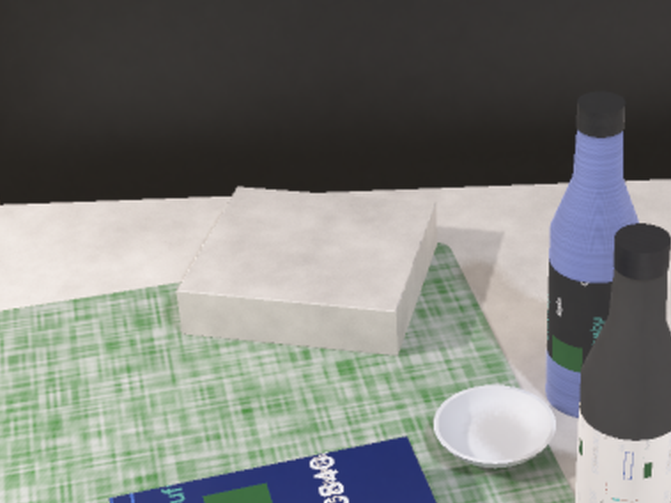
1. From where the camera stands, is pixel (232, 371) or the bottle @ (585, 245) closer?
bottle @ (585, 245)
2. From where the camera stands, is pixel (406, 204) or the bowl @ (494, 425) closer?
bowl @ (494, 425)
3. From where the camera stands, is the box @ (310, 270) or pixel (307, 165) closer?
box @ (310, 270)
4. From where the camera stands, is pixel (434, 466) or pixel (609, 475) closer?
pixel (609, 475)
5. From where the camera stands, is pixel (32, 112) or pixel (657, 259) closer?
pixel (657, 259)
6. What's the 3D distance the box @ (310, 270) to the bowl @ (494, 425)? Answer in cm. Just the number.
19.9
